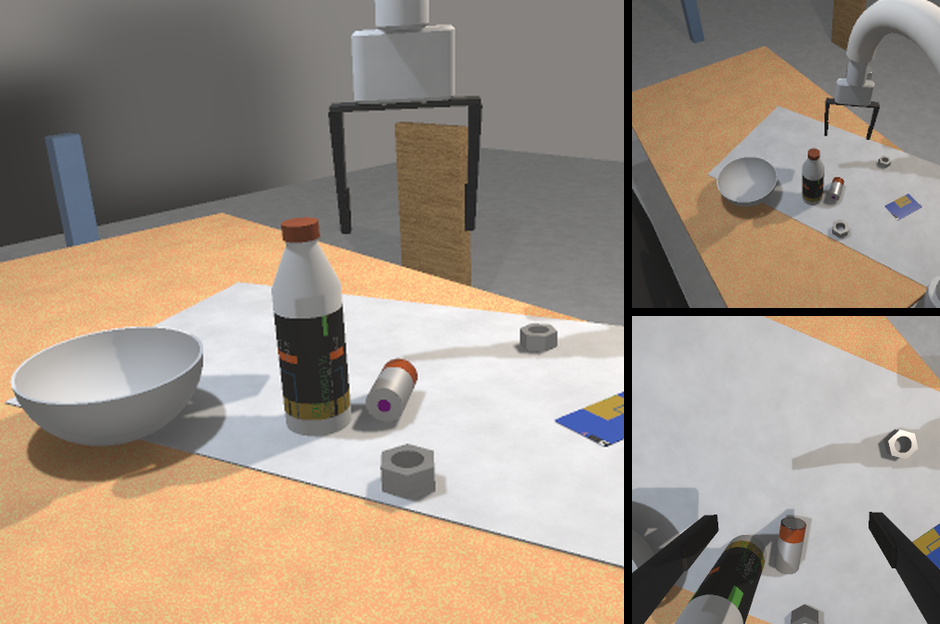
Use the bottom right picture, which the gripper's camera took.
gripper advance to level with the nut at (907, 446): 5 in
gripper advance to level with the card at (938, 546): 5 in
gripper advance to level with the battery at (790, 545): 4 in
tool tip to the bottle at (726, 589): 5 in
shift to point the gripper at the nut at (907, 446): right: 5 in and up: 1 in
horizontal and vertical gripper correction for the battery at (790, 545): left: 0 in and down: 3 in
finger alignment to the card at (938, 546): right: 7 in and down: 4 in
